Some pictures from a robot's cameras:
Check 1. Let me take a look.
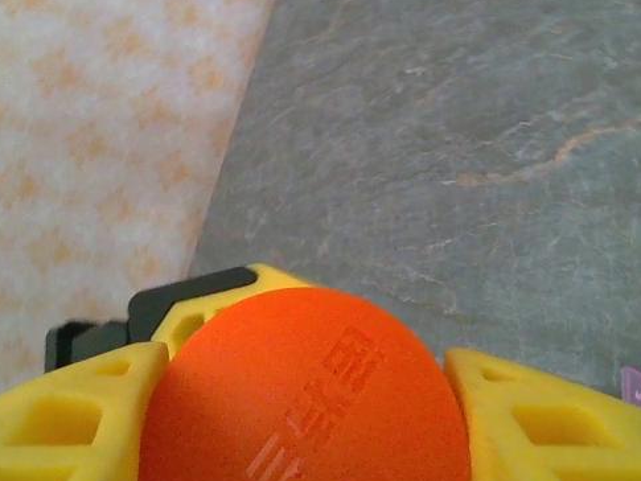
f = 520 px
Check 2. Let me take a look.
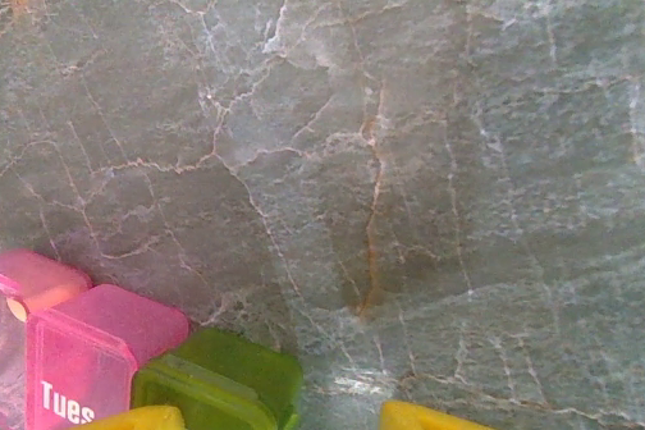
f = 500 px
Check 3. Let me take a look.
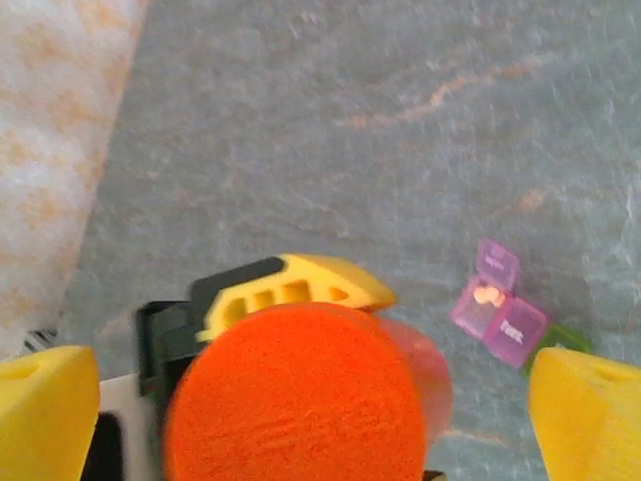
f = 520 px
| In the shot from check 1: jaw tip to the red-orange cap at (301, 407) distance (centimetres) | 2 |
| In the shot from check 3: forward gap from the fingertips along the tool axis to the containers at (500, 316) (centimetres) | 20 |
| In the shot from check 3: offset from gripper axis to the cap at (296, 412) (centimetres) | 0 to the left and 1 down |
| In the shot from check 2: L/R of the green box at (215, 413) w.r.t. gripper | left |
